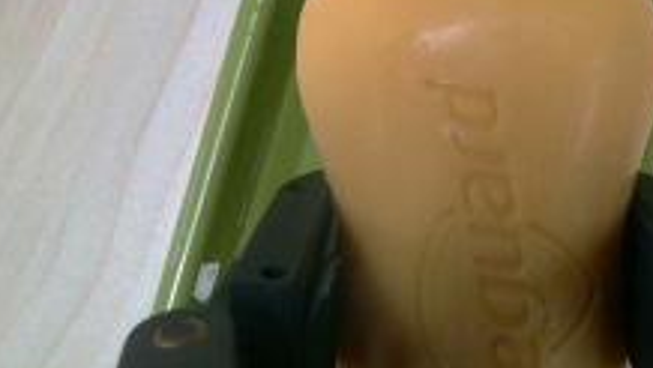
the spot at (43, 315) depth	0.186 m
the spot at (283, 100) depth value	0.151 m
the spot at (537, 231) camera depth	0.079 m
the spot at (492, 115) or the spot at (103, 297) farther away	the spot at (103, 297)
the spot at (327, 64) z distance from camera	0.084 m
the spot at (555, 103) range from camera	0.075 m
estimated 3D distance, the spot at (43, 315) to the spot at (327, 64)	0.136 m
